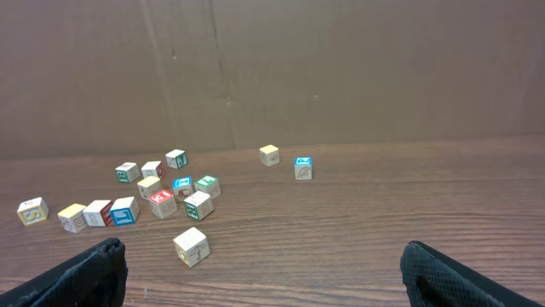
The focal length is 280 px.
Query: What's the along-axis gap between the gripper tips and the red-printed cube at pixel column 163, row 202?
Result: The red-printed cube at pixel column 163, row 202: 283mm.
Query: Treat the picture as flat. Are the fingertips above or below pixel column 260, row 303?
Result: The fingertips appear above pixel column 260, row 303 in the picture.
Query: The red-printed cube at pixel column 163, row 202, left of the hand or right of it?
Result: Pretty sure it's left.
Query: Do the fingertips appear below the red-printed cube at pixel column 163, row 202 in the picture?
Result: Yes.
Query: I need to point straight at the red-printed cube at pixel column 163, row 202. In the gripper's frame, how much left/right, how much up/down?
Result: Move 168mm to the left and 177mm down.
